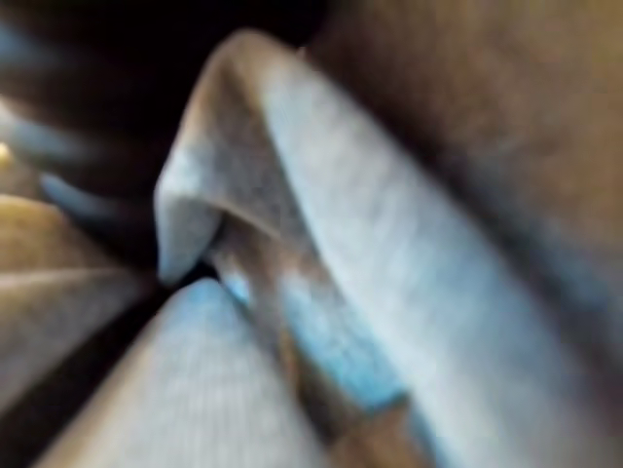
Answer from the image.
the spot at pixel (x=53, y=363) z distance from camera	0.064 m
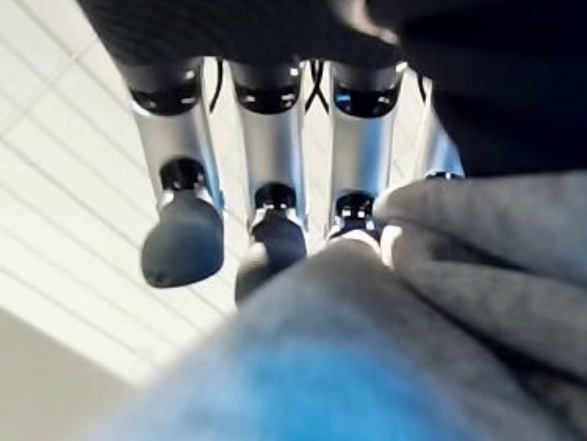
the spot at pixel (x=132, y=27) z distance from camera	0.089 m
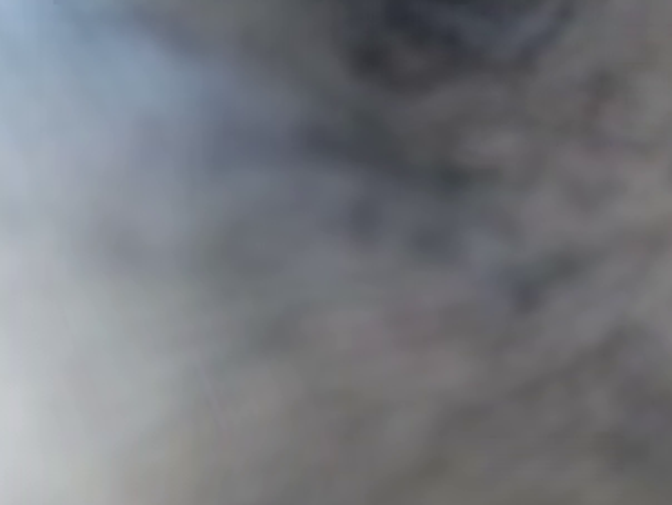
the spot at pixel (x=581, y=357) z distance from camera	0.051 m
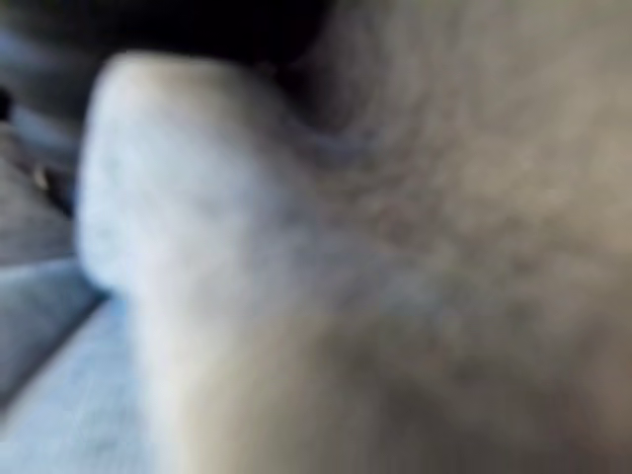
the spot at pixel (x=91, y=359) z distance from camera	0.064 m
